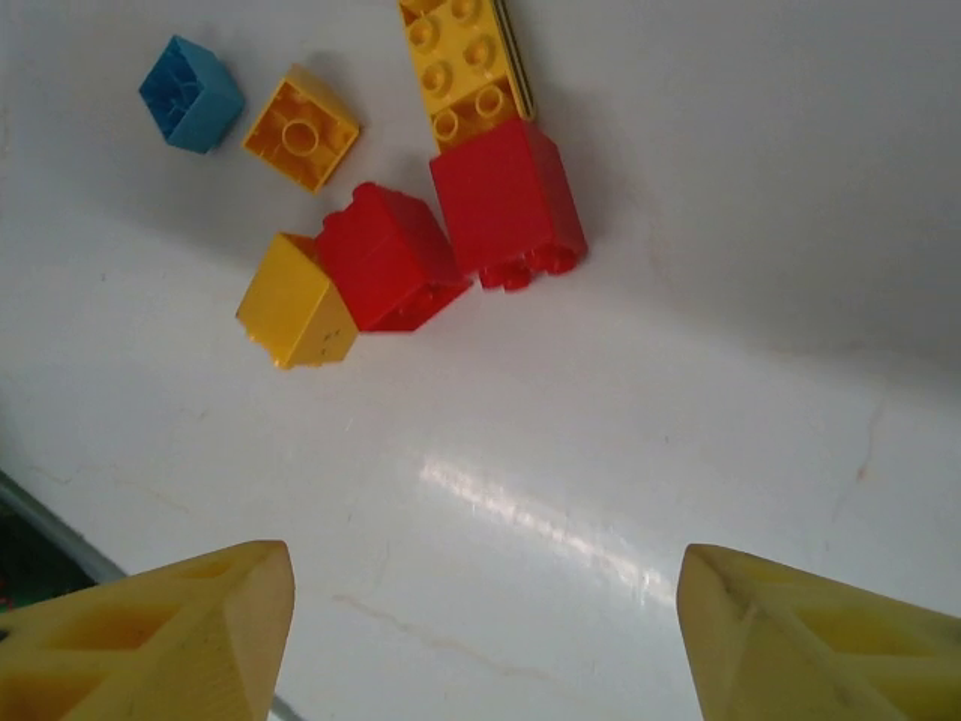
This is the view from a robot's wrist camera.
Operator: If the photo were cut along a vertical line running between the red lego located at (515, 229) and the blue lego located at (191, 96), which piece would hold the red lego located at (515, 229), the left or right one?
Robot: Right
Operator: Which side of the image, right or left, is farther from the yellow lego located at (305, 131)?
Robot: Right
Operator: The arm sets a ruler down so it separates the blue lego located at (191, 96) from the red lego located at (515, 229). Which side of the ruler is the blue lego located at (191, 96) on in the image, left or right?
Robot: Left
Operator: In a top-to-bottom list of what's in the photo, would the blue lego located at (191, 96) be placed ahead of the red lego located at (515, 229)?
Robot: Yes
